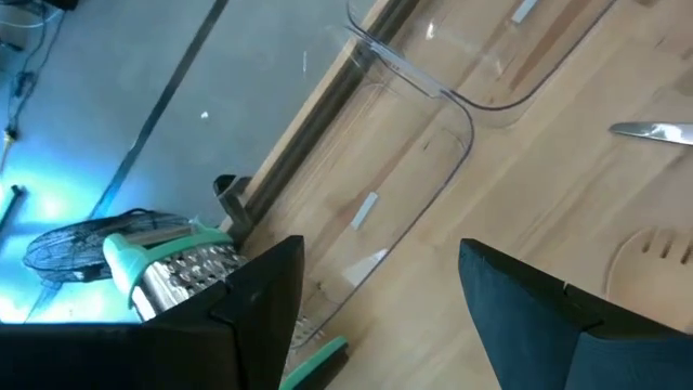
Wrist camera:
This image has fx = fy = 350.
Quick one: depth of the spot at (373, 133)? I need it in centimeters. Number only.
38.9

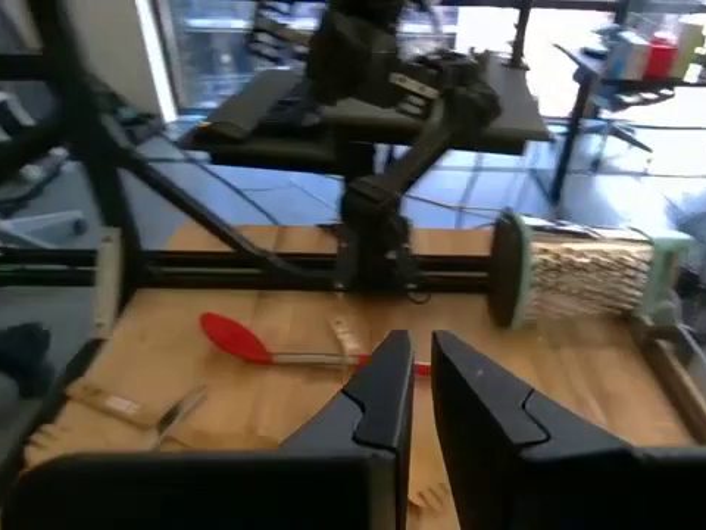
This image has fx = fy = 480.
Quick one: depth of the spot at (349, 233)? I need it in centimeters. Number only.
74.7

